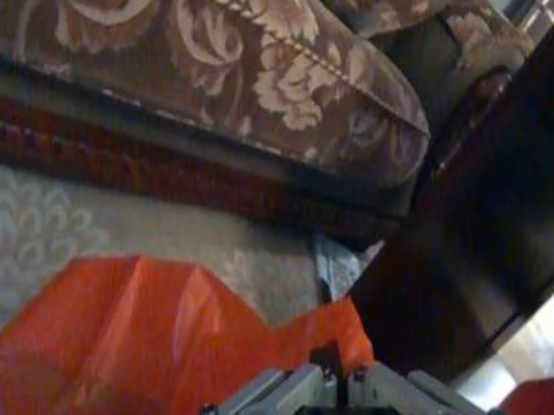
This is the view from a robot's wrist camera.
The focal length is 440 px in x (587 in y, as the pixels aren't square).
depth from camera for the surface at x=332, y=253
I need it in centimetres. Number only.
140.2
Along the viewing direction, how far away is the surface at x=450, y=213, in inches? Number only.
27.2
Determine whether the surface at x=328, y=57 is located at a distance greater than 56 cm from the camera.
Yes.
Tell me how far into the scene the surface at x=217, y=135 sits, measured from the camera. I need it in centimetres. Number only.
79.7
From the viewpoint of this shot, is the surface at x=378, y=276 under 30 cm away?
No.
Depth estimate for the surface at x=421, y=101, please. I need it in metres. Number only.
1.259
